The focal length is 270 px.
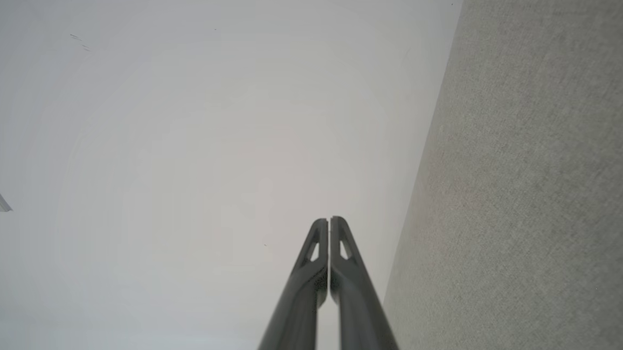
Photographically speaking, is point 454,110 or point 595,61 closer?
point 595,61

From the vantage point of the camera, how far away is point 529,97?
0.172 metres

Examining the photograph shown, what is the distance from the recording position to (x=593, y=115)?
0.414 feet

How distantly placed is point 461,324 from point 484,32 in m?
0.277

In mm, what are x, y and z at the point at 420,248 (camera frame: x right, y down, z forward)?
(155, 105, 369)

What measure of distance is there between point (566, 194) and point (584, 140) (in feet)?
0.101

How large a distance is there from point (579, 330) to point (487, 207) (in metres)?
0.102

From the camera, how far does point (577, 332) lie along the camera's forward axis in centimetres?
13.1

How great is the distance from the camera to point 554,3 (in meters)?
0.152

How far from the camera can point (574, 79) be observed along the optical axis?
138 mm

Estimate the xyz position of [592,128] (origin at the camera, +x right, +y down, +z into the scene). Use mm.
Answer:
(146, -24, 127)

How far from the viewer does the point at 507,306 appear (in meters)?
0.183

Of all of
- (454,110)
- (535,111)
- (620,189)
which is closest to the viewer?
(620,189)

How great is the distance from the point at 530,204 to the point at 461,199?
3.48 inches

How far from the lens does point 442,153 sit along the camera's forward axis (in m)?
0.308

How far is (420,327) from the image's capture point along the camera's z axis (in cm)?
35.1

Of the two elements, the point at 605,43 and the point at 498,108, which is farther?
the point at 498,108

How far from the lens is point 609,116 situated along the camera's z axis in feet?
0.386

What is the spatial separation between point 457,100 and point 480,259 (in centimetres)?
16.5

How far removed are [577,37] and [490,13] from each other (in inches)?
4.39

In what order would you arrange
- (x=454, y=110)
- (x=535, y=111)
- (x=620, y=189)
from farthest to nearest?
(x=454, y=110), (x=535, y=111), (x=620, y=189)

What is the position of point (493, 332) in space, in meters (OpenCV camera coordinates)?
(0.145, 0.125, 0.198)

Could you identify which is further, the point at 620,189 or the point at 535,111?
the point at 535,111
